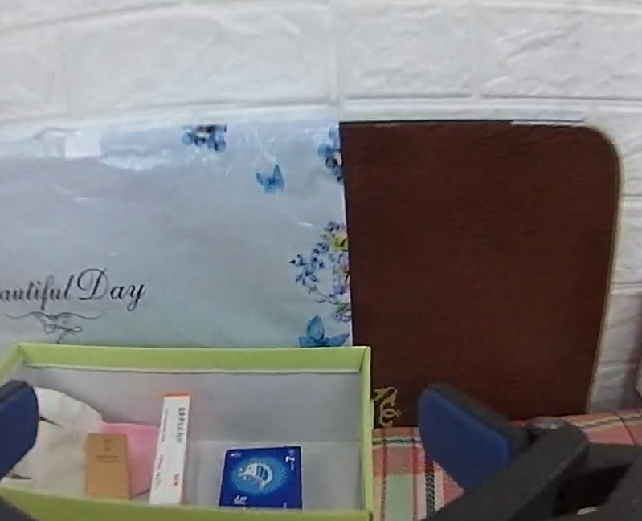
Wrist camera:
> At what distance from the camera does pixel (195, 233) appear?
Looking through the camera, pixel (195, 233) is about 427 mm away.
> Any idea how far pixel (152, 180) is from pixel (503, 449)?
The distance from pixel (152, 180) to pixel (503, 449) is 364 mm.
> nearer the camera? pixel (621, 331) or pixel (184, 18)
When pixel (621, 331) and pixel (184, 18) are compared by distance to the camera, the closer is pixel (184, 18).
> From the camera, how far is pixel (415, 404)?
The estimated depth of pixel (415, 404) from the camera is 476 mm.
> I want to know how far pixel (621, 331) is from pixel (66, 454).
The direct distance between pixel (621, 331) and pixel (66, 454) works out to 470 mm.
